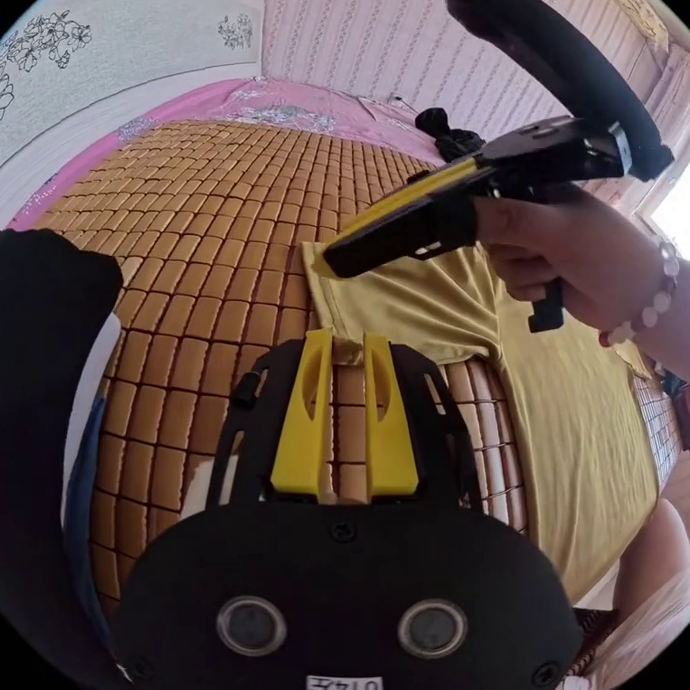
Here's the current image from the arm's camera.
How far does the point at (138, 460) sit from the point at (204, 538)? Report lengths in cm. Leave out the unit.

13.5

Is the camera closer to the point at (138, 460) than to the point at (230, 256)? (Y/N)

Y

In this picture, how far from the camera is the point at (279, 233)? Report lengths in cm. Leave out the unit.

25.4

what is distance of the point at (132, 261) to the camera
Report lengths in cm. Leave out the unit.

19.0

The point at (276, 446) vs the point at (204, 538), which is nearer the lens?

point at (204, 538)

